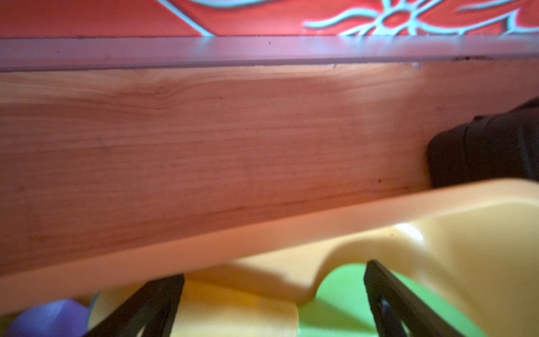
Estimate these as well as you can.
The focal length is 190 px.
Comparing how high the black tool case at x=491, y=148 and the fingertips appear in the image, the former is higher.
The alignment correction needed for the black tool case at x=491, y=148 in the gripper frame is 12cm right and 5cm up.
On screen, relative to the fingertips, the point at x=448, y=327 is lower.
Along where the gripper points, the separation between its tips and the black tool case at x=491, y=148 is 3cm.
